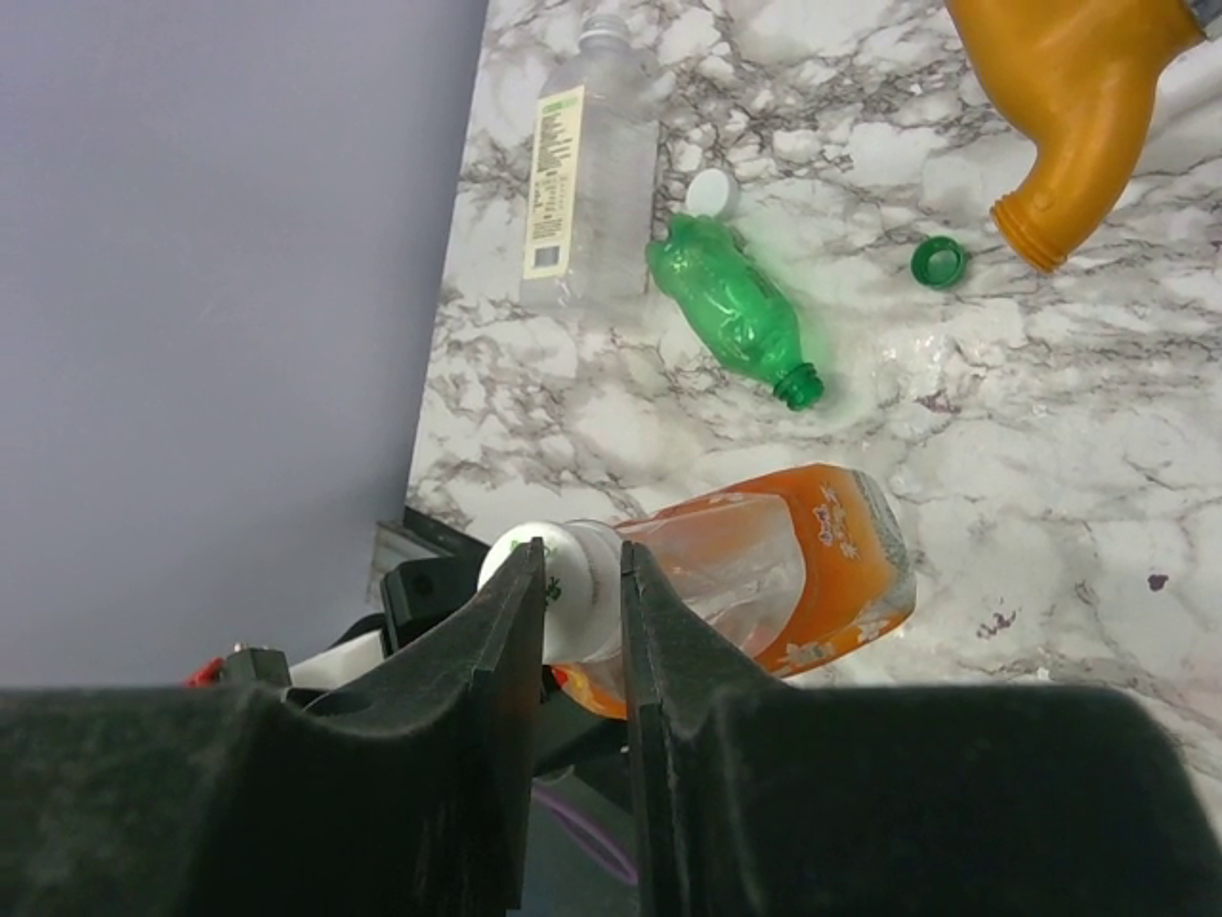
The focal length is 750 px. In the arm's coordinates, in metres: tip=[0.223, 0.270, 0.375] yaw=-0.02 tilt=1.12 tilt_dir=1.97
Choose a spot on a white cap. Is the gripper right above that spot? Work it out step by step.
White cap: pixel (575, 583)
Spot straight below the gripper: (1026, 541)
Offset right in the picture ≈ -0.006 m
Offset up in the picture ≈ -0.004 m
Picture right, in the arm's axes = (cos(yaw), sin(yaw)) = (cos(-0.02), sin(-0.02)) = (1.000, -0.020)
Picture up, in the arm's axes = (-sin(yaw), cos(yaw)) = (0.020, 1.000)
Move = offset right · picture right + offset up · picture up = -0.006 · (1.000, -0.020) + (-0.004) · (0.020, 1.000) = (-0.006, -0.004) m
New position = tip + move = (0.223, 0.270) + (-0.006, -0.004) = (0.217, 0.266) m
Length of the move = √((-0.006)² + (-0.004)²) = 0.007 m
Lined up (within 0.02 m)? 0.007 < 0.02, so yes
